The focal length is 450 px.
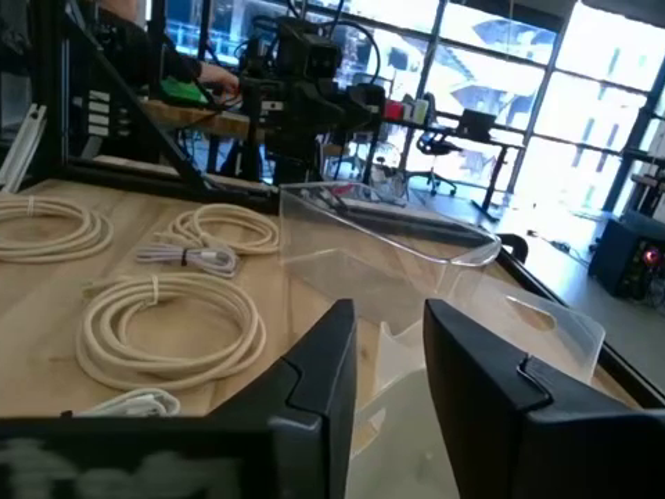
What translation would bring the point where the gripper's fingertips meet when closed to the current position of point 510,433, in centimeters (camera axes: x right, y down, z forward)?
(1.1, 1.0, -4.2)

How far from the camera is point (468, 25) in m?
4.478

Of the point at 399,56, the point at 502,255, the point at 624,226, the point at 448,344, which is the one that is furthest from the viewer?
the point at 399,56

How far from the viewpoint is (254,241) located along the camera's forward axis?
0.618m

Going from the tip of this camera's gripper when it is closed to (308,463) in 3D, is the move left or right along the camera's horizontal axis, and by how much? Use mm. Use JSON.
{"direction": "left", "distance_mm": 19}

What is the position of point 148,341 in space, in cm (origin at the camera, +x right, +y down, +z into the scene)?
(-15.3, 7.7, 38.6)

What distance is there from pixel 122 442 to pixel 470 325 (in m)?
0.072

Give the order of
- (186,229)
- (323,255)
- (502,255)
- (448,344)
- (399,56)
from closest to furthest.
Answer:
(448,344) < (323,255) < (186,229) < (502,255) < (399,56)

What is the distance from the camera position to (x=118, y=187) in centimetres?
72.0

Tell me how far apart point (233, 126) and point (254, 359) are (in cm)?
147.1

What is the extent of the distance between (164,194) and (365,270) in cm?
39.3

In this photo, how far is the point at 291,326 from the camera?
0.452 m

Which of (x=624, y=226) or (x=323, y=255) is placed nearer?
(x=323, y=255)

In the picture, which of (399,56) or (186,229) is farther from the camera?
(399,56)

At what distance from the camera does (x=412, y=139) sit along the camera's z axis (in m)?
4.515

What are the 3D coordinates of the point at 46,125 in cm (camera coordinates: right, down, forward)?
(-41.9, -18.2, 67.8)

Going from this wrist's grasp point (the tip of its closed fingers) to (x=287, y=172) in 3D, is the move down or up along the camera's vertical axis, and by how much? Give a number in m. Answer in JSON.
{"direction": "up", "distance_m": 0.141}

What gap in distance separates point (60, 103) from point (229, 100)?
1174mm

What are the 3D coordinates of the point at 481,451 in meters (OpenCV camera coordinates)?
(0.026, 0.035, 0.077)

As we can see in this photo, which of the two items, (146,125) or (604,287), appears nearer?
(146,125)

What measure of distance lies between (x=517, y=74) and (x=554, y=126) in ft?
2.276

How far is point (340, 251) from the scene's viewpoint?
51.6 centimetres

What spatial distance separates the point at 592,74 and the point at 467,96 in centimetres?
134.2

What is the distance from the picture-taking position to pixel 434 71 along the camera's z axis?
4.570 m

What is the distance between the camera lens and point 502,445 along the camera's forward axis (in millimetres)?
69

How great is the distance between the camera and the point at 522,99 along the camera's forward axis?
15.188 feet

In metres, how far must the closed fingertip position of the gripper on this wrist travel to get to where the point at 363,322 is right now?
0.384
